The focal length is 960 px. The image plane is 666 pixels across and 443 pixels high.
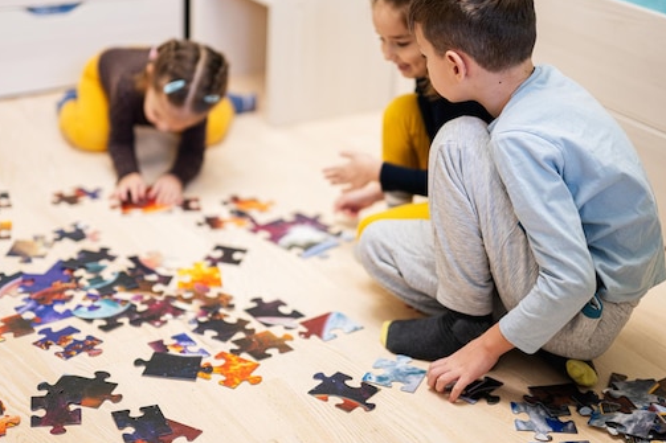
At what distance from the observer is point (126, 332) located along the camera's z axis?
1820mm

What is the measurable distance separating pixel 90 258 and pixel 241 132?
85 centimetres

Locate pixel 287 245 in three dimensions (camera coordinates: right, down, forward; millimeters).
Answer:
(-103, 54, 2194)

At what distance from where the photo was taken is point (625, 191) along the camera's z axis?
62.1 inches

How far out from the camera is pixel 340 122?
292 centimetres

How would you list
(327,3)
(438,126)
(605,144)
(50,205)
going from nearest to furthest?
(605,144)
(438,126)
(50,205)
(327,3)

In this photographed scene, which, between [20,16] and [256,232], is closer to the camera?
[256,232]

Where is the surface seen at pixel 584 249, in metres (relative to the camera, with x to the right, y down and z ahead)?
(0.40, 0.04, 1.54)

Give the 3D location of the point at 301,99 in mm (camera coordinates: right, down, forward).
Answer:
(-95, -364, 2874)

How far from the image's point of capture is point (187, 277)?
2.03 m

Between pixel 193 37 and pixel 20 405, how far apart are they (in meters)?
1.74

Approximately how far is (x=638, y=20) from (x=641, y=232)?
70 centimetres

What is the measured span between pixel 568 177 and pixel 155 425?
2.57ft

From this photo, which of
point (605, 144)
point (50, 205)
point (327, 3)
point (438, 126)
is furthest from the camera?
point (327, 3)

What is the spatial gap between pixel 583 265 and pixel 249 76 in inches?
74.9

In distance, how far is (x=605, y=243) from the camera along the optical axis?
5.31ft

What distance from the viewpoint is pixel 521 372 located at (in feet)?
5.89

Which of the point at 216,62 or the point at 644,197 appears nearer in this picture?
the point at 644,197

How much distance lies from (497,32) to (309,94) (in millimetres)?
1384

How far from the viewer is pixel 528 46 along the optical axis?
5.17 ft

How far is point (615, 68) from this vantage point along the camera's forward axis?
7.19 feet

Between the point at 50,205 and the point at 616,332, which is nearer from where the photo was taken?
the point at 616,332

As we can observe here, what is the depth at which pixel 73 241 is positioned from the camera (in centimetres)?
213
